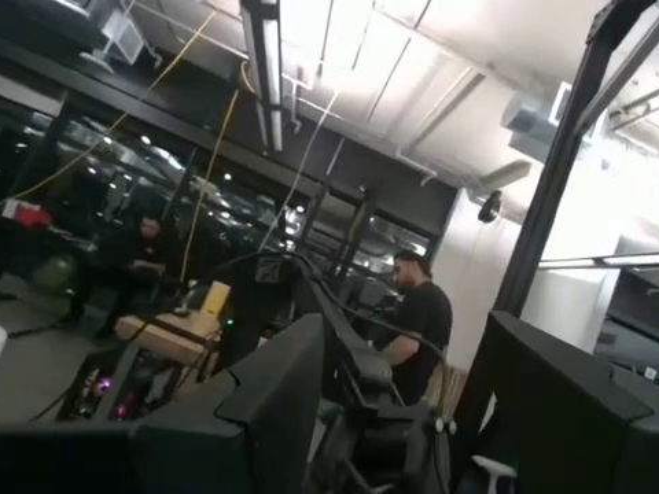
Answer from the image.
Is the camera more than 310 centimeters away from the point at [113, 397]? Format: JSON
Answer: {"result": false}
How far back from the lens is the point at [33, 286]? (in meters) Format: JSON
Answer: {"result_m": 4.31}
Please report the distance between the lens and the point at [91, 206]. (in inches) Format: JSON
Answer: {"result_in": 179}
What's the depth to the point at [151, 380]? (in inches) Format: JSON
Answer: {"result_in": 109}
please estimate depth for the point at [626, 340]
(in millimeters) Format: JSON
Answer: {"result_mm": 4846}
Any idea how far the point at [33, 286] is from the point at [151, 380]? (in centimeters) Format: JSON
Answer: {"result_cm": 230}
